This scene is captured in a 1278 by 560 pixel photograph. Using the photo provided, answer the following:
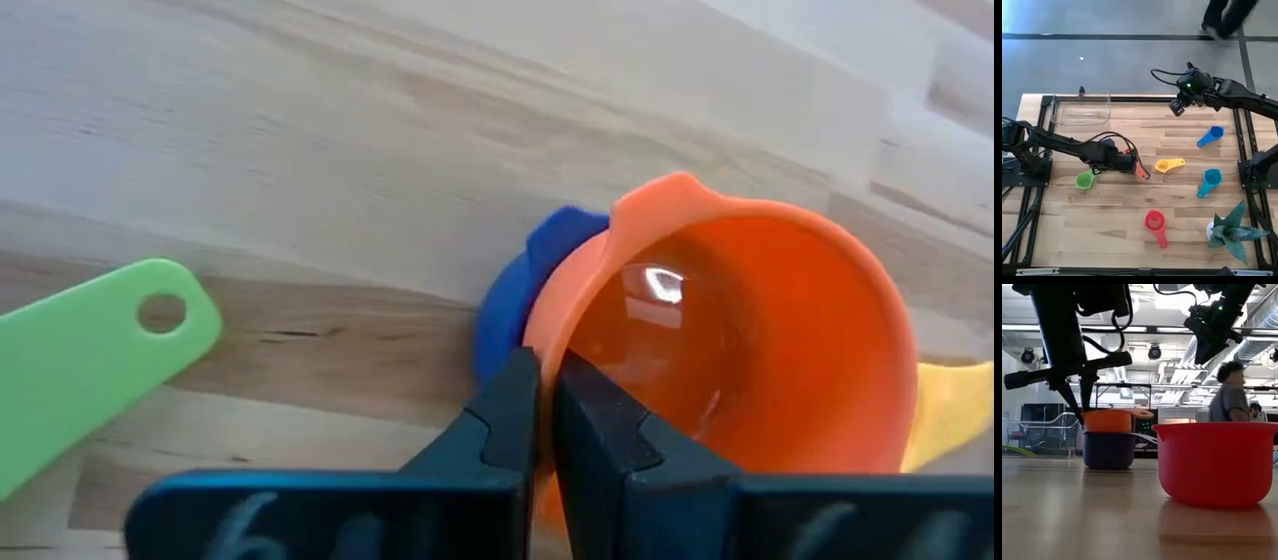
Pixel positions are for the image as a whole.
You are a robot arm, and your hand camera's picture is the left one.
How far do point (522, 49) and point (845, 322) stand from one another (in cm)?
13.1

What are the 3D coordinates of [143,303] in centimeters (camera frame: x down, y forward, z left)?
(0.5, 12.9, 9.2)

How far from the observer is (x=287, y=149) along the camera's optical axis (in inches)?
6.14

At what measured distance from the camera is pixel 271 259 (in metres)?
0.156

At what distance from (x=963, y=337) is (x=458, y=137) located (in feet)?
0.884

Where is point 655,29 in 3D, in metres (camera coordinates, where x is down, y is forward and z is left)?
(-0.097, 0.190, -0.059)

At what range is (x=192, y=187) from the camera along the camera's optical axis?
14.9cm

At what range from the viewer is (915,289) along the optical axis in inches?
9.37

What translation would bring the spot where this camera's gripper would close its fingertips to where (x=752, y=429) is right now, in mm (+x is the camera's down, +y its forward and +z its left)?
(21, 28, -59)

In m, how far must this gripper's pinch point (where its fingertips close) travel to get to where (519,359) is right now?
0.014

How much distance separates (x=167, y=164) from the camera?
0.481 feet

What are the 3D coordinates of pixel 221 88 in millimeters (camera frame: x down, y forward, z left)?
(-59, 150, 84)

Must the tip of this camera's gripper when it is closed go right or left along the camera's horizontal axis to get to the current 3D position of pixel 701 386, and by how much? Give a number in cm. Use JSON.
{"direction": "right", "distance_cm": 4.8}

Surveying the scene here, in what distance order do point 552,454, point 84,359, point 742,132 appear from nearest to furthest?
point 552,454
point 84,359
point 742,132

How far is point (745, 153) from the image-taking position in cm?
20.5

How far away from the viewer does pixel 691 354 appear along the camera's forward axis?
5.70 inches

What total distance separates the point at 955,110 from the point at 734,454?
0.738 ft

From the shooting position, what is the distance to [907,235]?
23.5cm

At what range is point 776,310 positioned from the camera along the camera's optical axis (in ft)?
0.435

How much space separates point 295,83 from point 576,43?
9.8 centimetres

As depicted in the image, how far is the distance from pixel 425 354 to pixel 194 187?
8.7 centimetres

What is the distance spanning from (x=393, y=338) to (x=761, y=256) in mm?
113

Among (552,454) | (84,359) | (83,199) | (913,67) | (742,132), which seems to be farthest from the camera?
(913,67)

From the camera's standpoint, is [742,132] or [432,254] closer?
[432,254]

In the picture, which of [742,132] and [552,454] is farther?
[742,132]

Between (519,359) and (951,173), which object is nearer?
(519,359)

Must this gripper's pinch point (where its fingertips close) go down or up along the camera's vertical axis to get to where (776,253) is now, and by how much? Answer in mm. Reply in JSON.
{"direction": "up", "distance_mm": 27}
